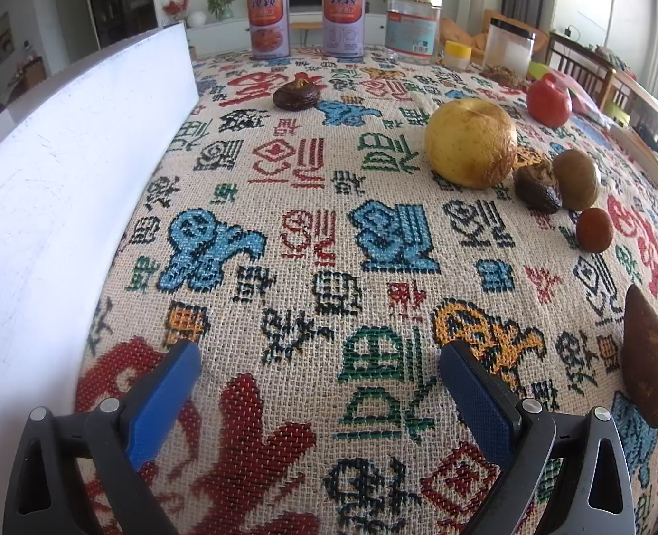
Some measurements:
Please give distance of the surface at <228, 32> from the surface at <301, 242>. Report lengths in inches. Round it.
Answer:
around 113in
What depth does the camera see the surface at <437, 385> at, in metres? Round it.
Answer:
around 0.11m
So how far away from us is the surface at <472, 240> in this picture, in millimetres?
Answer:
around 151mm
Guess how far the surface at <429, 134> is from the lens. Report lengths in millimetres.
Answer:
around 168mm
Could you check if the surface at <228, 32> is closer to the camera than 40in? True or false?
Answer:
false
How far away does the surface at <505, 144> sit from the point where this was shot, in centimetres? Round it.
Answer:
around 14cm
